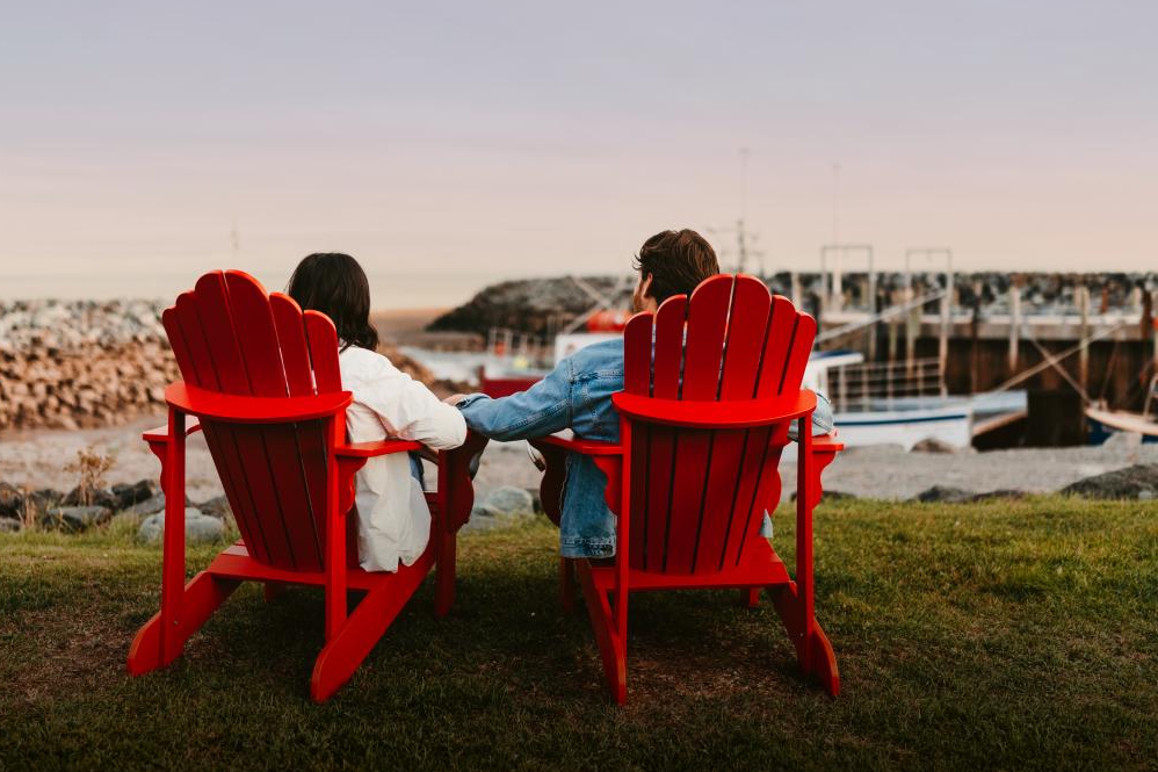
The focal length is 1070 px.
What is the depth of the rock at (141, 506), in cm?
807.0
